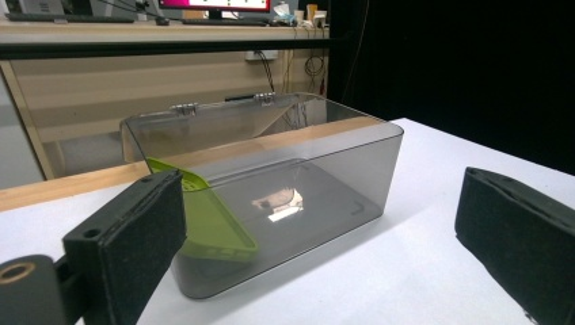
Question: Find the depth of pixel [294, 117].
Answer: Approximately 411 mm.

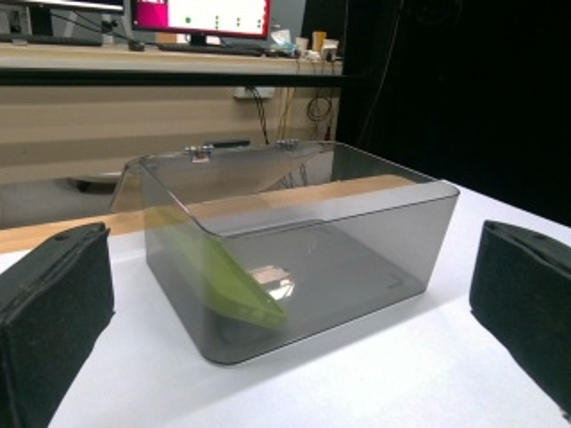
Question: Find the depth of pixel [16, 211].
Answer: Approximately 1706 mm.

